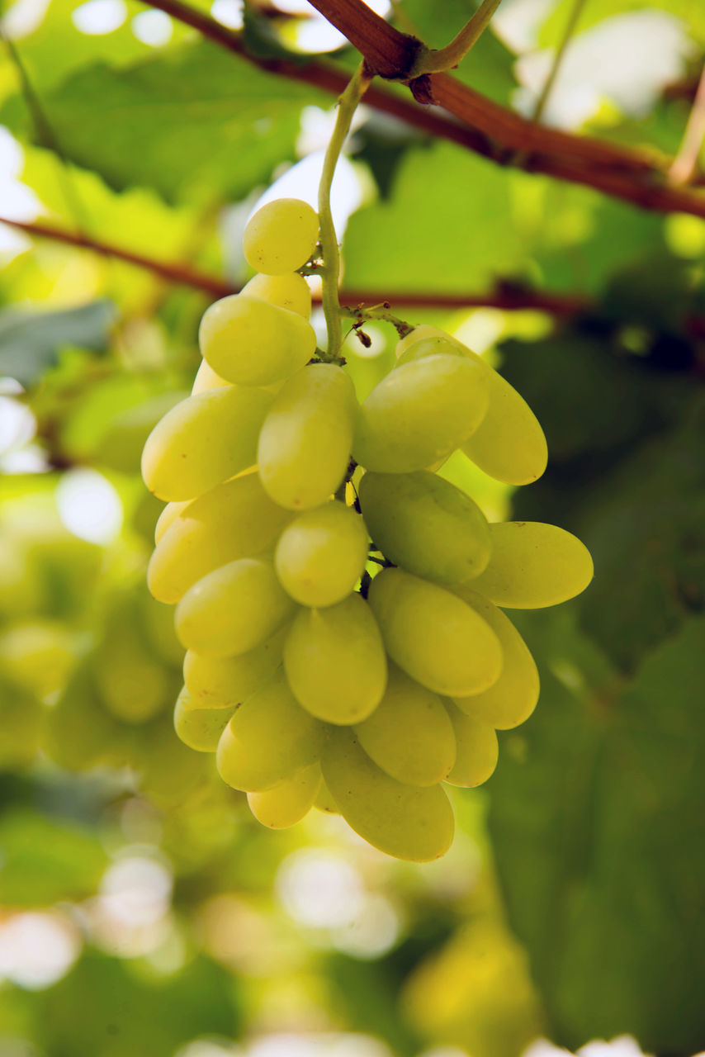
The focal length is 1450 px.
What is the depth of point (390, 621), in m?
0.296
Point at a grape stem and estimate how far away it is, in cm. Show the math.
Pixel: (327, 214)
Edge pixels: (327, 357), (362, 61)
Size in the image = √((362 - 327)² + (357 - 61)²) = 298 px
Real size ≈ 6.5 cm
Distance from the camera = focal length · real size / size in the image = 1450 · 6.5 / 298 = 31.6 cm
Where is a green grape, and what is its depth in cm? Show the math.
Pixel: (501, 422)
Edge pixels: (422, 327), (538, 476)
Size in the image = √((538 - 422)² + (476 - 327)²) = 189 px
Real size ≈ 4.0 cm
Distance from the camera = focal length · real size / size in the image = 1450 · 4.0 / 189 = 30.7 cm
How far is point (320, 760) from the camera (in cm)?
31.9
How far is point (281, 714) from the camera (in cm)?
30.3
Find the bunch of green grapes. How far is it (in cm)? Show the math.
Pixel: (343, 565)
Edge pixels: (280, 200), (402, 855)
Size in the image = √((402 - 280)² + (855 - 200)²) = 666 px
Real size ≈ 13.7 cm
Distance from the camera = focal length · real size / size in the image = 1450 · 13.7 / 666 = 29.8 cm
